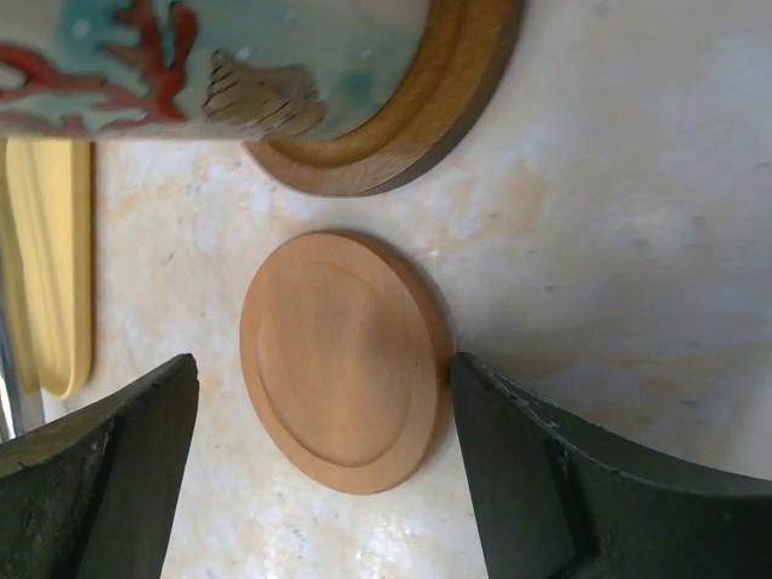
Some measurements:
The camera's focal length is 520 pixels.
Left/right direction to push the brown coaster at pixel (344, 338) to the yellow tray at pixel (50, 163): left.
the on-screen vertical direction for getting the brown coaster at pixel (344, 338) to the yellow tray at pixel (50, 163) is up
Camera depth of the yellow tray at pixel (50, 163) relative to the brown coaster at pixel (344, 338): farther.
